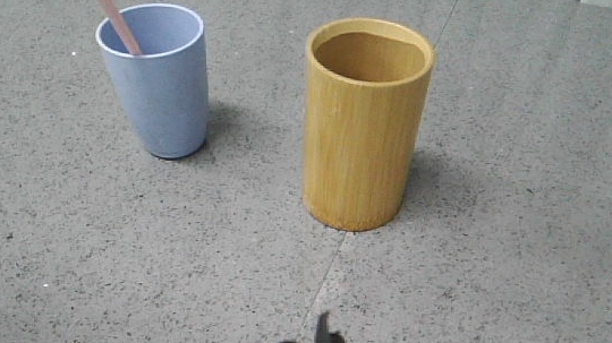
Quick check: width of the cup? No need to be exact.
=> 7 centimetres
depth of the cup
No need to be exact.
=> 41 centimetres
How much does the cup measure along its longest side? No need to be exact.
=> 12 centimetres
